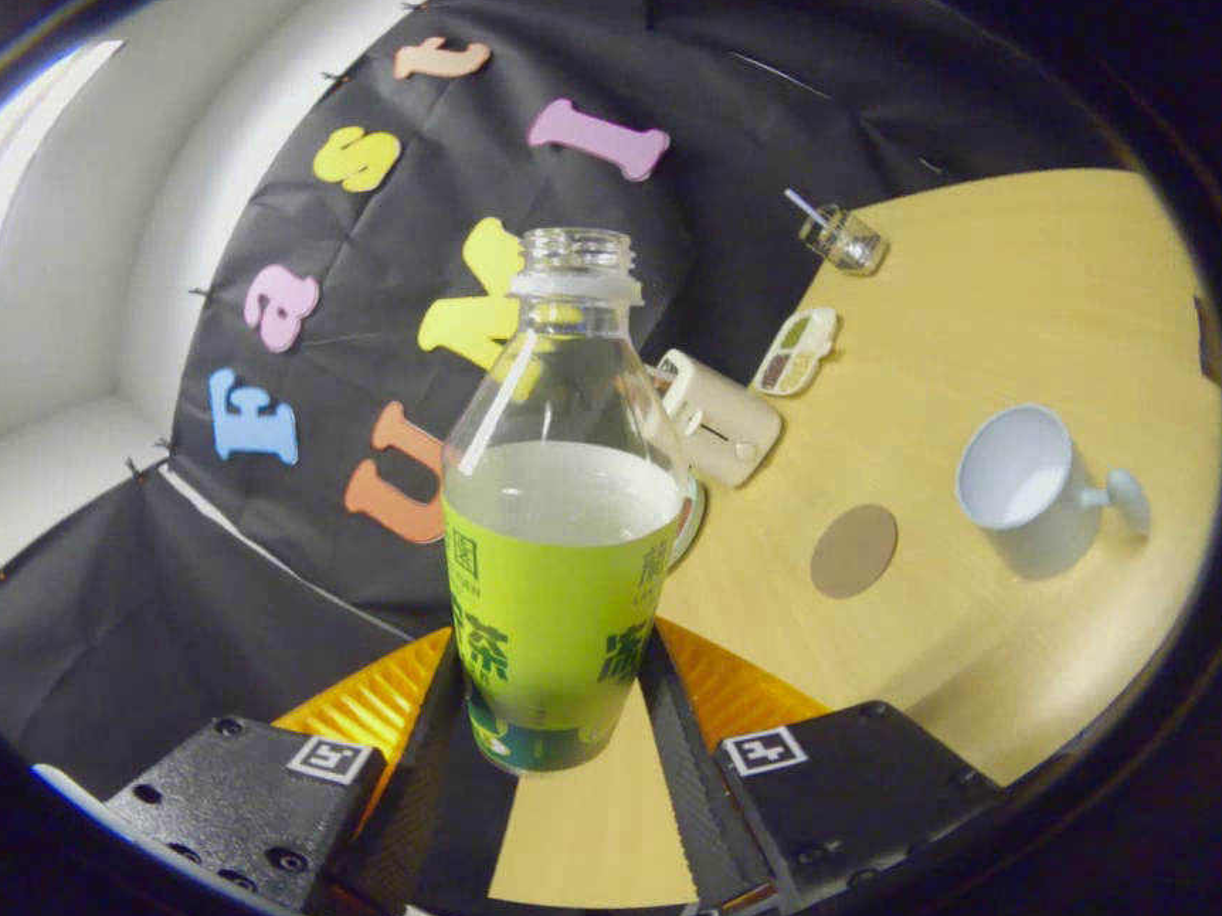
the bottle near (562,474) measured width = 5.6 centimetres
